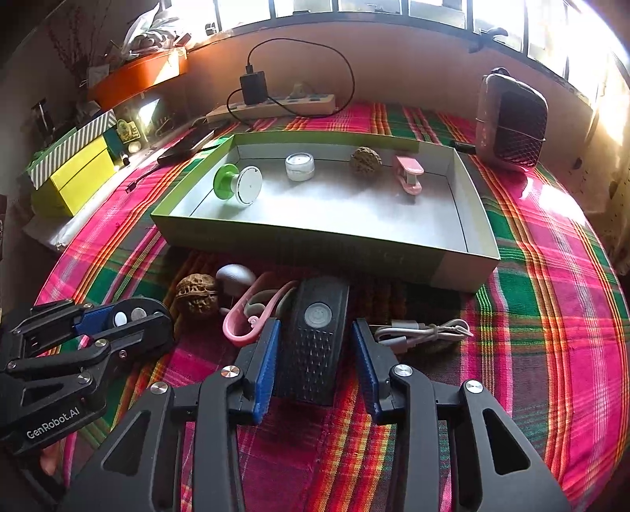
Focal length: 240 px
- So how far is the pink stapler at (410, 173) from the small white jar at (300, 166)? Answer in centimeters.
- 9.7cm.
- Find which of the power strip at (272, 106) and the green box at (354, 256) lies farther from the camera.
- The power strip.
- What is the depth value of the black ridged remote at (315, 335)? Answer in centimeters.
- 10.5cm.
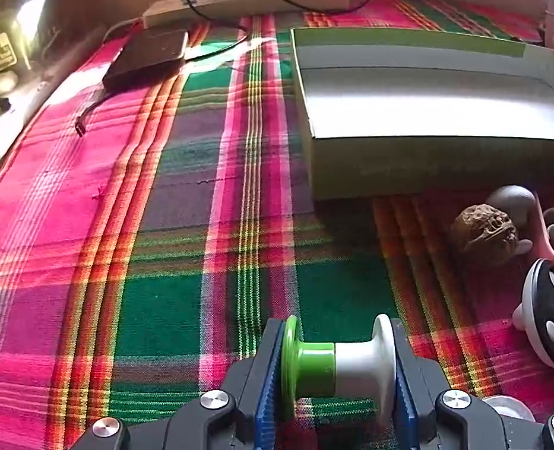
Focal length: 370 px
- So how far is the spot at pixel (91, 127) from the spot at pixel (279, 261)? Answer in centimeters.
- 19.1cm.
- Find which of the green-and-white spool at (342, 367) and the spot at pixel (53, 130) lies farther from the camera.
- The spot at pixel (53, 130).
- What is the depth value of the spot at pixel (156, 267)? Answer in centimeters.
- 15.5cm.
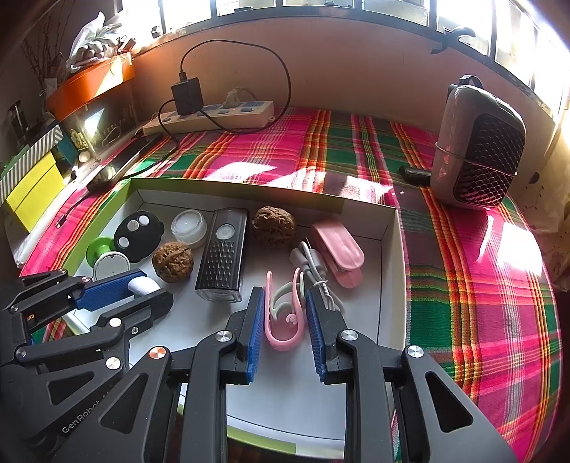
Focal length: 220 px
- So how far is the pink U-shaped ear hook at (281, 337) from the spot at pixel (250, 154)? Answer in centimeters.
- 21.4cm.
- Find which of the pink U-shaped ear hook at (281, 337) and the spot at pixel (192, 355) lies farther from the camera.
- The pink U-shaped ear hook at (281, 337).
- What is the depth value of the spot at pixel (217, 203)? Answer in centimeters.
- 17.4cm.
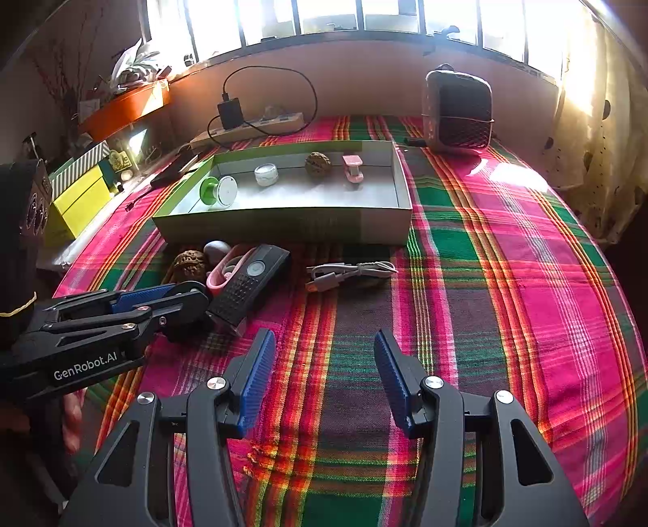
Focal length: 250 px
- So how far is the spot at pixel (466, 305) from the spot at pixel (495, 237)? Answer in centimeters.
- 9.1cm.
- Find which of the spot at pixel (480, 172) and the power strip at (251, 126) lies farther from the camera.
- The power strip at (251, 126).
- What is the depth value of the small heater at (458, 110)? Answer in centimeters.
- 25.4cm.
